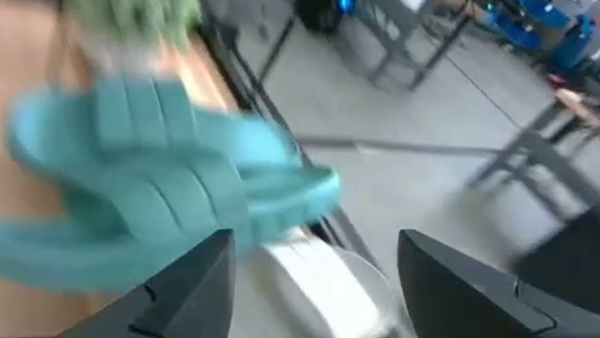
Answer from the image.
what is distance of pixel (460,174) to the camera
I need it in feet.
10.2

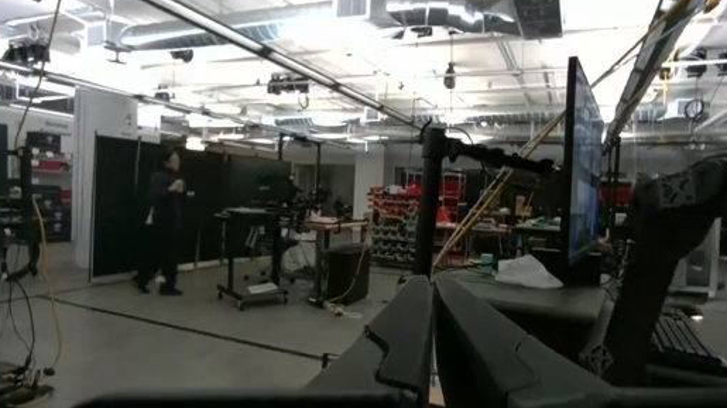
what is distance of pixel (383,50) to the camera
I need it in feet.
16.0

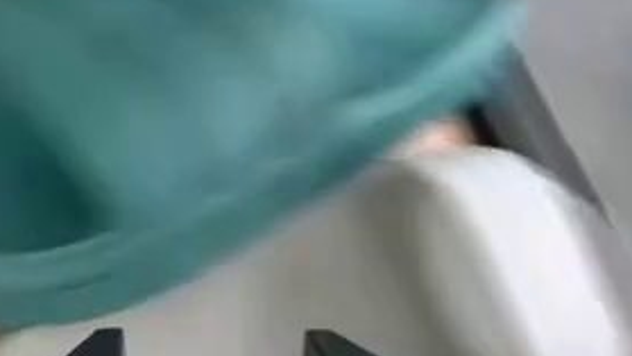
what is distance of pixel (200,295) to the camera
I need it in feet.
0.7

